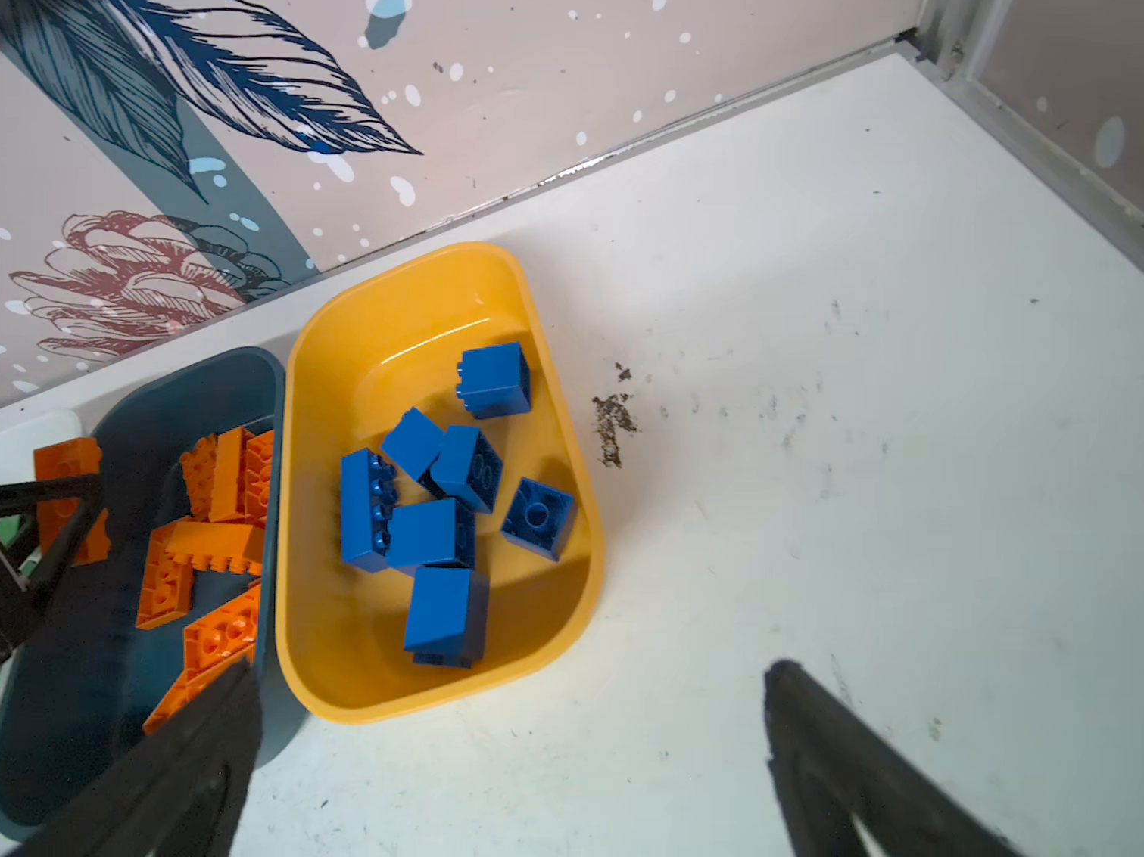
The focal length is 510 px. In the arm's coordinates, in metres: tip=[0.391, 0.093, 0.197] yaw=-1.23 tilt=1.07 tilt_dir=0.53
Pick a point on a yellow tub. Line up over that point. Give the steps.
Yellow tub: pixel (354, 703)
Spot straight below the gripper: (635, 722)
Gap right in the image: about -0.115 m
Gap up in the image: about 0.007 m
Image right, in the arm's axes = (cos(yaw), sin(yaw)) = (cos(-1.23), sin(-1.23)) = (0.334, -0.942)
Image up, in the arm's axes = (-sin(yaw), cos(yaw)) = (0.942, 0.334)
Move = gap right * image right + gap up * image up = -0.115 * (0.334, -0.942) + 0.007 * (0.942, 0.334) = (-0.032, 0.111) m
Goal = tip + move = (0.391, 0.093) + (-0.032, 0.111) = (0.359, 0.204) m
Distance to move = sqrt((-0.032)^2 + 0.111^2) = 0.116 m
Lined up already (within 0.02 m)? 0.116 >= 0.02, so no
